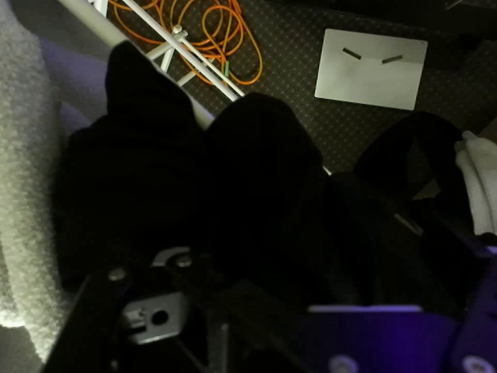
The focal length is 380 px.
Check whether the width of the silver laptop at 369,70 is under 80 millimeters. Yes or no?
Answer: No
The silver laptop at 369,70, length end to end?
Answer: 300 millimeters
